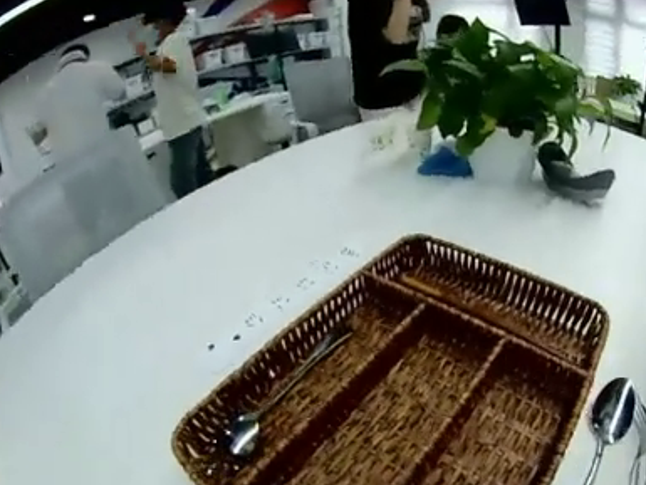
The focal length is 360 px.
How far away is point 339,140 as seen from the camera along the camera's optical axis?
1.071 metres

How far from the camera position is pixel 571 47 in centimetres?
345.2

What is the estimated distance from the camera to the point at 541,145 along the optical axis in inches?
24.69

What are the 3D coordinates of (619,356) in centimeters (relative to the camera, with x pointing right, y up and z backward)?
(31.0, -10.4, -26.1)

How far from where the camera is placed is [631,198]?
22.44 inches

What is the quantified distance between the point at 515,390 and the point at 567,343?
3.64 inches

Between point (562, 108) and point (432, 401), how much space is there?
47.6 cm

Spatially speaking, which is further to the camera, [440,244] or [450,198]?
[450,198]

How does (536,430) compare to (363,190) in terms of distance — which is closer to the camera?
(536,430)

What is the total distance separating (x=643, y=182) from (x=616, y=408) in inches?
32.71

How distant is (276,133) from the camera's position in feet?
8.986

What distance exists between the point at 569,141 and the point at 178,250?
115.5 centimetres

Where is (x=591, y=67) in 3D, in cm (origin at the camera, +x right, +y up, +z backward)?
(328.5, 266.6, -335.2)

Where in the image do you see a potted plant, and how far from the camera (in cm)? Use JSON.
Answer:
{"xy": [505, 79], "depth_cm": 48.0}

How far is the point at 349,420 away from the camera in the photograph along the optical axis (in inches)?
10.53

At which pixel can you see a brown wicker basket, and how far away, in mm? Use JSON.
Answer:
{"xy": [574, 326], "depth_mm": 293}

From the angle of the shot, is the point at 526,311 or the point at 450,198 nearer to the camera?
the point at 526,311

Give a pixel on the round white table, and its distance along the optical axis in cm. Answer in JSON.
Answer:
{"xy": [128, 329], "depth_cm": 45.6}

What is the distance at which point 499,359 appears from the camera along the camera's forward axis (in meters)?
0.262

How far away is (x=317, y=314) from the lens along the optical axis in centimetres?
34.1
